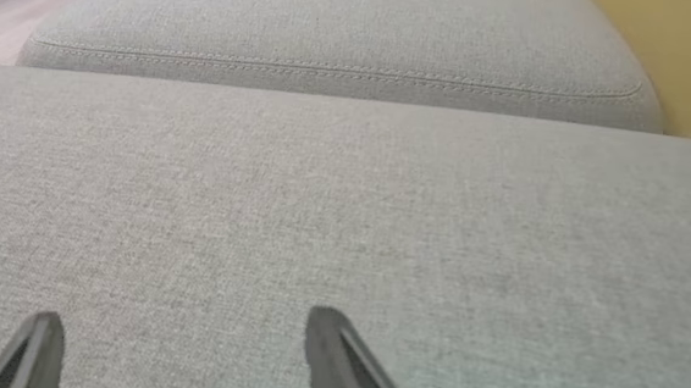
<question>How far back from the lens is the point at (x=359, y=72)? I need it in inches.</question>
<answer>around 19.8 in</answer>
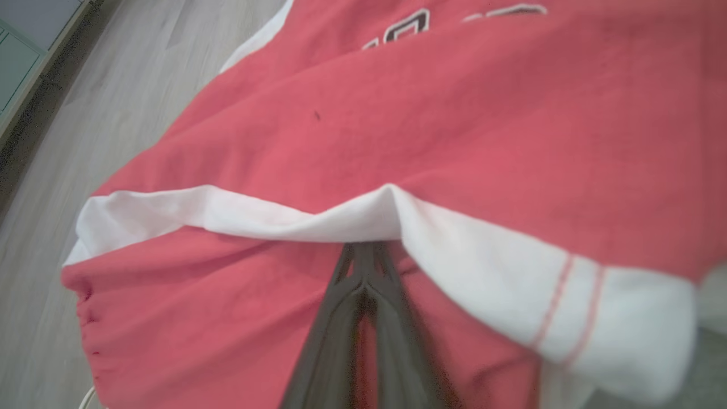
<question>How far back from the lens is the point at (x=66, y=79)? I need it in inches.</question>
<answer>around 60.7 in</answer>
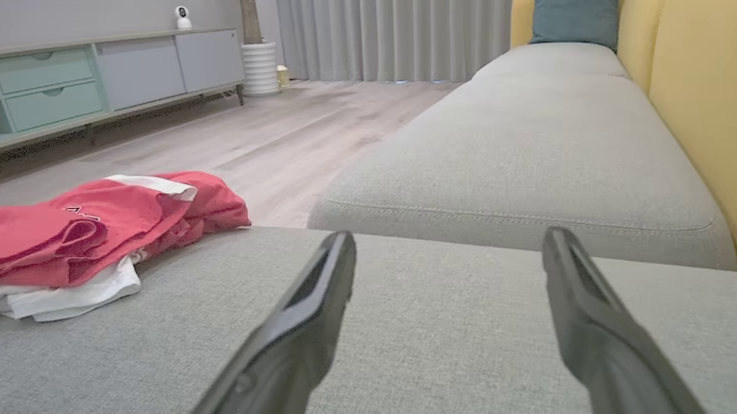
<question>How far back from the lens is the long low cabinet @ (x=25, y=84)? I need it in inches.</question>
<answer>around 81.5 in</answer>
